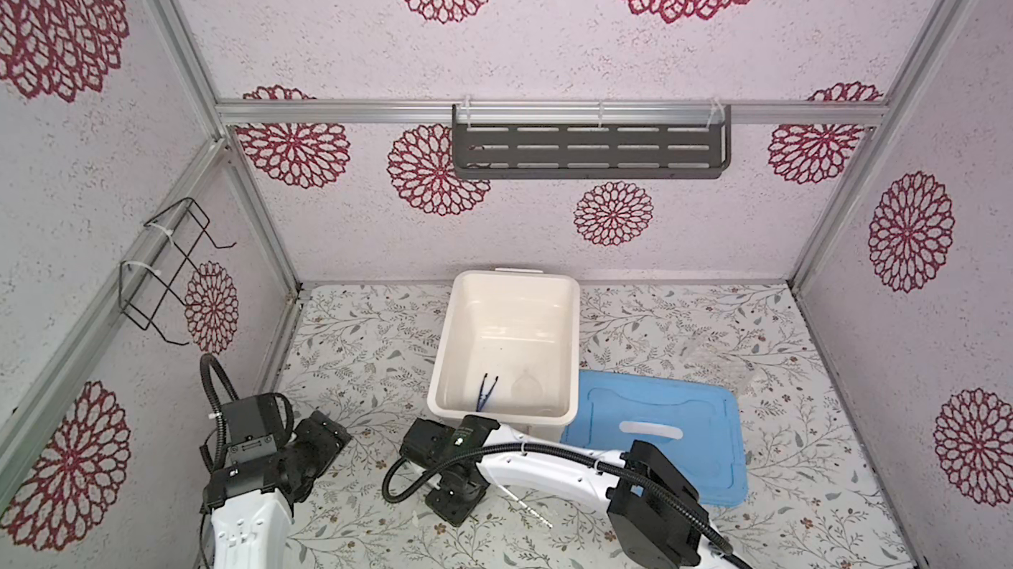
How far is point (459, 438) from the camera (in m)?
0.679
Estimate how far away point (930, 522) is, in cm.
89.4
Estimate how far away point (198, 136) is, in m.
0.940
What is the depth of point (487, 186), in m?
1.095
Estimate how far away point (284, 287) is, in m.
1.246
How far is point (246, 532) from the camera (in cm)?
50.1
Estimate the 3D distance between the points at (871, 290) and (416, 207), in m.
0.919
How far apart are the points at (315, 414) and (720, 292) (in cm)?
91.0
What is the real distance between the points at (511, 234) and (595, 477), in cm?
72.7
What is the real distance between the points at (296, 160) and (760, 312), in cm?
102.3
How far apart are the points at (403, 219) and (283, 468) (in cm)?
69.2
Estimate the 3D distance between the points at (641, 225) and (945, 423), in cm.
65.2
